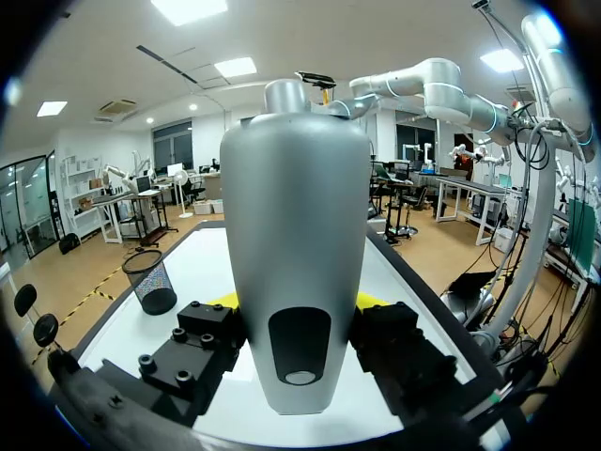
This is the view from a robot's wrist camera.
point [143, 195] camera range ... 1.951 m
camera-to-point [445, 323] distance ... 0.221 m
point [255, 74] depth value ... 2.865 m
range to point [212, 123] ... 4.814 m
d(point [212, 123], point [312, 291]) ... 6.035 m
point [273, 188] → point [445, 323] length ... 0.339 m
